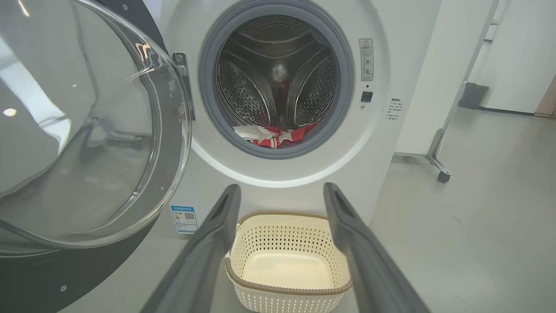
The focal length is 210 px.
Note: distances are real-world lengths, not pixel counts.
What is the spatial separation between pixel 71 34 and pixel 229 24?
0.263 meters

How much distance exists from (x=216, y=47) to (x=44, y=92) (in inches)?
11.77

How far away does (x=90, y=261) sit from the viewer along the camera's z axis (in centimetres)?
27.0

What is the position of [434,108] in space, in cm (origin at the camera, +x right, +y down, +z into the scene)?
(79.9, -30.1, 106.3)

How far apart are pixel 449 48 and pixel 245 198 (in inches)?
43.58

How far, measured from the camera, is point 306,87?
0.760 m

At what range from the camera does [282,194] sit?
0.588 m

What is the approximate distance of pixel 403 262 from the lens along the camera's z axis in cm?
73.7

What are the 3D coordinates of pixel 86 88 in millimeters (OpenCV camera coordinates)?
(-242, -99, 256)

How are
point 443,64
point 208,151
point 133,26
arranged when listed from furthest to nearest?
point 443,64 → point 208,151 → point 133,26

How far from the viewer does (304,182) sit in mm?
572

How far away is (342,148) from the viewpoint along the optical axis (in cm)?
52.0

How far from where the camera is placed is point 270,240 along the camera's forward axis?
627 millimetres

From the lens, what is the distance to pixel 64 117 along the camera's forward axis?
0.235 m

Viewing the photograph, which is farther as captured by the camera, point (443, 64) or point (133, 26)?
point (443, 64)

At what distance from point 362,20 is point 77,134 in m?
0.496

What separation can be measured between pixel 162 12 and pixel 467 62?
1237mm

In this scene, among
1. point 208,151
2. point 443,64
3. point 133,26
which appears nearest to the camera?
point 133,26

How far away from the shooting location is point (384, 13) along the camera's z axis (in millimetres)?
380

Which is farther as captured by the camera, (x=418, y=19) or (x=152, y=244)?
(x=152, y=244)

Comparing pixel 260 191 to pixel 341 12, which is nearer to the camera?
pixel 341 12

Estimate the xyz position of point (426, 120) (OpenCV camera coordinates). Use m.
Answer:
(0.782, -0.248, 1.100)

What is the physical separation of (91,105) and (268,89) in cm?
55.6
